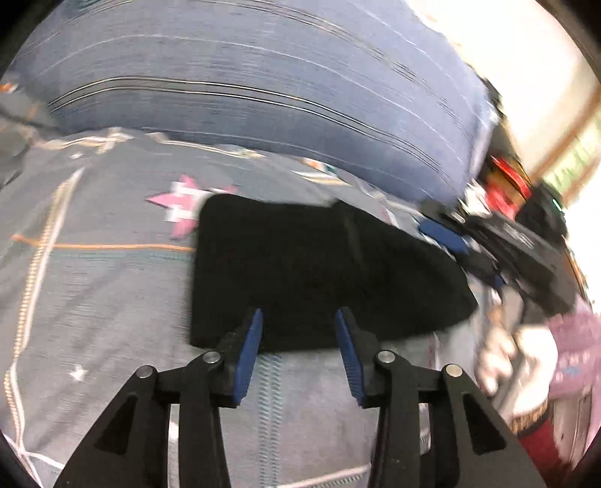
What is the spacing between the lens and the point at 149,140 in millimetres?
249

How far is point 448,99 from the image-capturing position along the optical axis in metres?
0.39

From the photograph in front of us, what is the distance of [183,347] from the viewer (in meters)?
0.14

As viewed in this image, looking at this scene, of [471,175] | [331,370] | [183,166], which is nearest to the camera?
[331,370]

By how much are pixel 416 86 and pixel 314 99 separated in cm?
24.4

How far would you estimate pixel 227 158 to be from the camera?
0.30 meters

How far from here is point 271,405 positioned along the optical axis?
0.485 feet

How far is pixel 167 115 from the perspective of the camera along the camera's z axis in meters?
0.26

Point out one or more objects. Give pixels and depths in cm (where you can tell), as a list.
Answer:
- black pants [312, 270]: 20.7 cm
- grey patterned bedsheet [94, 270]
- big blue striped pillow [263, 94]: 29.1 cm

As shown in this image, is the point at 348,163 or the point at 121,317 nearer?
the point at 121,317

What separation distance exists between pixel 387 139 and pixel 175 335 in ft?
1.58

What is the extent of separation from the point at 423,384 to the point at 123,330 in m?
0.18

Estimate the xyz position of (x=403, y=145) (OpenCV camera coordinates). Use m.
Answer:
(0.230, -0.235, 0.433)

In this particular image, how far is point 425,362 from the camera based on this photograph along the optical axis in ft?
0.79

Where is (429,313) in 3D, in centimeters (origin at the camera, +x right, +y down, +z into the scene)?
(16.5, 7.8, 25.4)

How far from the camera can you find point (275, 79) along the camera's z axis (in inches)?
11.03

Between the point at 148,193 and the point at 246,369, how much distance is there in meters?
0.21

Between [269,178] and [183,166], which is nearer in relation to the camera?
[183,166]
